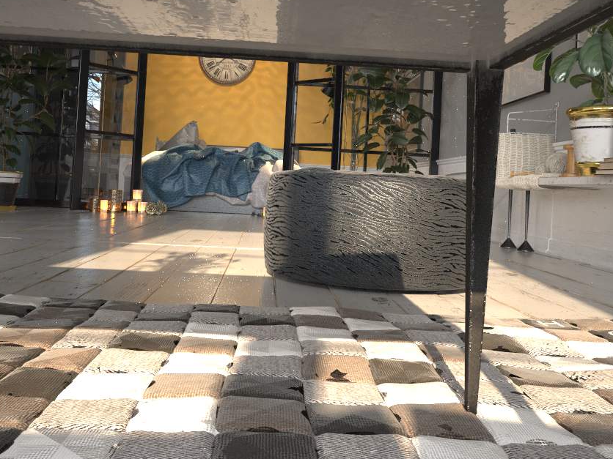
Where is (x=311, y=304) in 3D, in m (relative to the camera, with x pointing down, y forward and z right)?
(0.19, 1.63, 0.01)

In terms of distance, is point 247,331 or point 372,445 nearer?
point 372,445

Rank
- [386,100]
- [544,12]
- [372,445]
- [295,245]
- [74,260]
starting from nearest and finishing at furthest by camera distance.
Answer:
[544,12]
[372,445]
[295,245]
[74,260]
[386,100]

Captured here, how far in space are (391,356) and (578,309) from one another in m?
0.93

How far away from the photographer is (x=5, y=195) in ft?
16.1

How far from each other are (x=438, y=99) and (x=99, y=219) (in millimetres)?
3155

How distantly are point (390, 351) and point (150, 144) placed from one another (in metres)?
7.60

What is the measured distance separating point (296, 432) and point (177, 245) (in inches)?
88.6

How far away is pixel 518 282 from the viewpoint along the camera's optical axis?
7.54 ft

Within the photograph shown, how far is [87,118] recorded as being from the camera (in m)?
5.25

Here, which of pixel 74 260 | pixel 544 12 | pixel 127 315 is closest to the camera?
pixel 544 12

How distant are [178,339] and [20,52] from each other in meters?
5.28

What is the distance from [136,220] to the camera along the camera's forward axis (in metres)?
4.45

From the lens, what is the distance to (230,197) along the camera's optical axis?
6.15 metres

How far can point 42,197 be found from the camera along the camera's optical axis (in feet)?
18.5

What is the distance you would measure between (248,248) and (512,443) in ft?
7.39

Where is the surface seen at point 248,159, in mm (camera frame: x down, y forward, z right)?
(-688, 6372, -569)

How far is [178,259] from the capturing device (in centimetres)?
240

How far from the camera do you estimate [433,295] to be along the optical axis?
74.5 inches

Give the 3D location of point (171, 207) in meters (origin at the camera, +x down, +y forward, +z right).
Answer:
(-0.21, 6.22, -1.29)

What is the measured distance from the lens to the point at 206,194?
614cm

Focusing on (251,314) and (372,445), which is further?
(251,314)

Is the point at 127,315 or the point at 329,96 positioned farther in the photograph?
the point at 329,96
